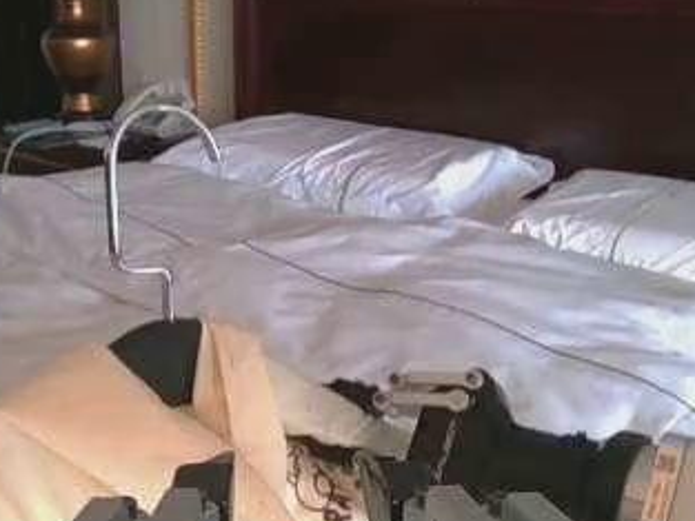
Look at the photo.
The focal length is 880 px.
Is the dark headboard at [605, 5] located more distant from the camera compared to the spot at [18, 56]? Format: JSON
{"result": false}

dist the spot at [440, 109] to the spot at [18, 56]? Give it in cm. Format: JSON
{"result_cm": 221}

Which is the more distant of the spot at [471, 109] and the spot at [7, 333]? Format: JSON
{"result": "spot at [471, 109]"}

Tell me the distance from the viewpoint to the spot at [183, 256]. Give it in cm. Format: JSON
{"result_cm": 128}

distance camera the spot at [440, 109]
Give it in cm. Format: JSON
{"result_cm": 208}

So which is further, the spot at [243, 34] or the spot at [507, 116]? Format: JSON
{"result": "spot at [243, 34]"}

